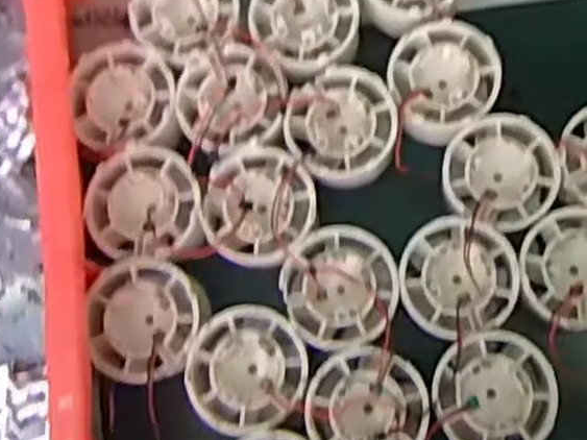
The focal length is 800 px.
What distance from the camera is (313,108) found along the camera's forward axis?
0.374m

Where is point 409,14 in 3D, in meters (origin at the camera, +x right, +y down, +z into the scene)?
(0.055, -0.098, 0.370)

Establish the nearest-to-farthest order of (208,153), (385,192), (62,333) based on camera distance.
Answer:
1. (62,333)
2. (208,153)
3. (385,192)

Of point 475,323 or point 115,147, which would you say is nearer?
point 475,323

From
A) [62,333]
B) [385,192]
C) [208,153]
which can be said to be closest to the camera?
[62,333]

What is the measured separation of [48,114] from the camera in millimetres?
349

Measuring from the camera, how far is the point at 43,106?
0.347m

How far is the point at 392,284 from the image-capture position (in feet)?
1.163

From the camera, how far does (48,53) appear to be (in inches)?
13.77

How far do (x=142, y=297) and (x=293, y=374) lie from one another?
0.081 meters

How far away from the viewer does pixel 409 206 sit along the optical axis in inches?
16.03

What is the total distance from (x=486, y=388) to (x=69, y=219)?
193 millimetres

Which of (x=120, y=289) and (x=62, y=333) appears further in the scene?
(x=120, y=289)

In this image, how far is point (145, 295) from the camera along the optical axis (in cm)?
37.9

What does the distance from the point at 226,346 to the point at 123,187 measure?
0.291 feet

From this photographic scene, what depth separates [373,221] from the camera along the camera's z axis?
405mm

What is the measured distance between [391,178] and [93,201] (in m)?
0.144

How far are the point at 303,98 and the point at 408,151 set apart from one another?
67 mm

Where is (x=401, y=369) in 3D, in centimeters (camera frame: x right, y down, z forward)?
(4.7, 6.5, 34.8)

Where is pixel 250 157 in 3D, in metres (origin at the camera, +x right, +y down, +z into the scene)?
(-0.019, -0.029, 0.370)

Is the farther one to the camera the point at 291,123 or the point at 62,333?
the point at 291,123

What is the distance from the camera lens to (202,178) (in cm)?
37.2

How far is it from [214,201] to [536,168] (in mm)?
149
